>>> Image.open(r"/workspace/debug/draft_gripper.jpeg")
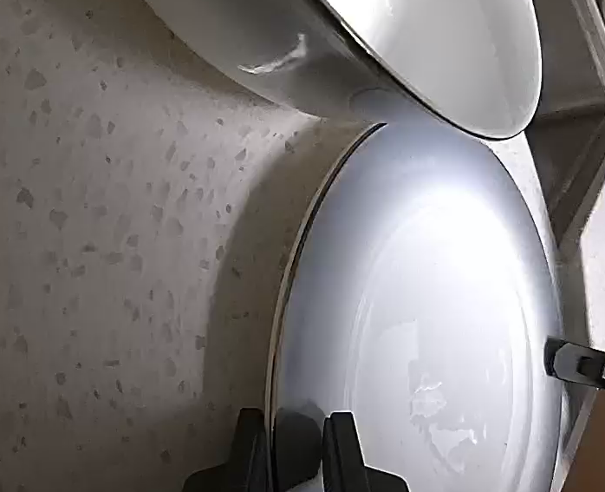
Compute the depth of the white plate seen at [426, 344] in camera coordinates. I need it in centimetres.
Somewhere near 16.7cm.
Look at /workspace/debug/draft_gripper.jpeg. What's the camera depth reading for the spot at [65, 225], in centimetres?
The spot at [65, 225] sits about 9.9cm away.
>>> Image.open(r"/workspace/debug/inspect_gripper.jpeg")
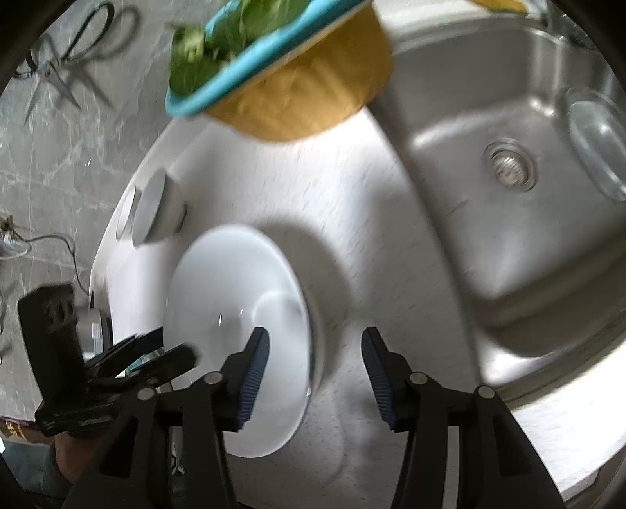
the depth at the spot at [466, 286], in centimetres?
Its depth is about 32.9cm.
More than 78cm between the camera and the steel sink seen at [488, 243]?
no
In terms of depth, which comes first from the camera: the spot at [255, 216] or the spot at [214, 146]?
Should be the spot at [255, 216].
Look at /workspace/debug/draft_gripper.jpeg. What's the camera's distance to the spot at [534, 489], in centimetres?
The depth is 20.6cm.
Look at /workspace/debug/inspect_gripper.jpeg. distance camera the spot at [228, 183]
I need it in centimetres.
Maybe 27.7cm.
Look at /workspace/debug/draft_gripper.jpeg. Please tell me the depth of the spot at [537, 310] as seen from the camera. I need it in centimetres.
Its depth is about 22.5cm.
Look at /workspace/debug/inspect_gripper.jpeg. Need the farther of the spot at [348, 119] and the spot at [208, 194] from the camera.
The spot at [208, 194] is the farther one.
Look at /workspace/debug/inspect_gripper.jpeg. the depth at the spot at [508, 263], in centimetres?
It's roughly 29.5cm from the lens.
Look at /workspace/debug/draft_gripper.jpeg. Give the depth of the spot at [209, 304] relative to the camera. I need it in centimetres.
About 12.0cm.
